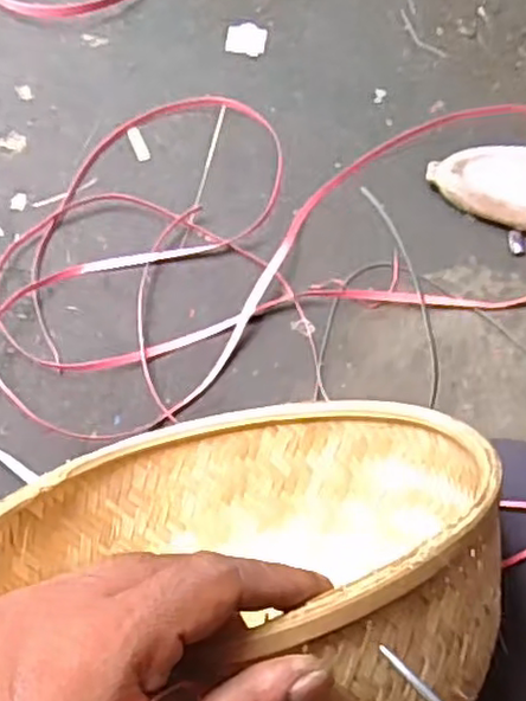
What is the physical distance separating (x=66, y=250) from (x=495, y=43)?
2.098 feet

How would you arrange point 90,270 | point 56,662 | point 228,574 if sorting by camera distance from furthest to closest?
point 90,270
point 228,574
point 56,662

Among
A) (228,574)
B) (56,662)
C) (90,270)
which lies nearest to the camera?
(56,662)

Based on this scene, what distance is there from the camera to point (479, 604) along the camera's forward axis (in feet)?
0.979

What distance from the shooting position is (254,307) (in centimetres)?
95.1

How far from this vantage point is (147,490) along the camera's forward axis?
0.495 m

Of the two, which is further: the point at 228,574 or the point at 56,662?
the point at 228,574

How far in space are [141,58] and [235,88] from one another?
0.139m

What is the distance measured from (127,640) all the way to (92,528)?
0.913ft

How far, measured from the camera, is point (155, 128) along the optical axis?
3.544ft

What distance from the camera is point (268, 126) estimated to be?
3.480 ft

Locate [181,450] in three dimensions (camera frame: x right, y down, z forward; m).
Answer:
(-0.053, 0.068, 0.503)

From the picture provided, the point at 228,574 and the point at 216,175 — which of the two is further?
the point at 216,175

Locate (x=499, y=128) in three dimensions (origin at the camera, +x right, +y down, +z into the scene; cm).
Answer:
(29.5, -26.9, 104.1)

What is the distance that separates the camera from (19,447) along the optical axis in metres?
0.904

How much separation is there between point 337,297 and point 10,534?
2.021ft

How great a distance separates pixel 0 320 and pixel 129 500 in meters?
0.539

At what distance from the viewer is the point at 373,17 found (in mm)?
1134

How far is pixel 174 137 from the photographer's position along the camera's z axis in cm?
107.1

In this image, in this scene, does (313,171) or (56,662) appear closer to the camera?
(56,662)

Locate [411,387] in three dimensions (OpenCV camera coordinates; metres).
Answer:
(0.174, 0.049, 0.928)

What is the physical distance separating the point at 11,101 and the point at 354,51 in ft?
1.523

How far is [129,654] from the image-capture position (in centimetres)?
20.3
